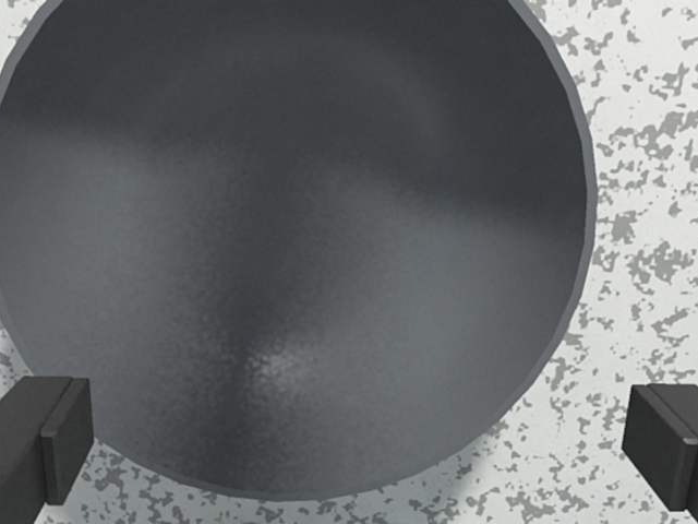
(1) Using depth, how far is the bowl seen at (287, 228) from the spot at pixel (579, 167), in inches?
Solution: 4.0 in
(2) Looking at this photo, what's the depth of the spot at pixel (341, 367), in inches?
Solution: 10.4 in
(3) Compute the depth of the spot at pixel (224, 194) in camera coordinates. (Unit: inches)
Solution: 10.2 in
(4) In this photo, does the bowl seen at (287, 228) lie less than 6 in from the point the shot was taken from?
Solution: no
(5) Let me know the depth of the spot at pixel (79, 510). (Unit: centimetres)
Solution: 29.4 cm
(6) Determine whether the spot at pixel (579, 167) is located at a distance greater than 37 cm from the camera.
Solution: no
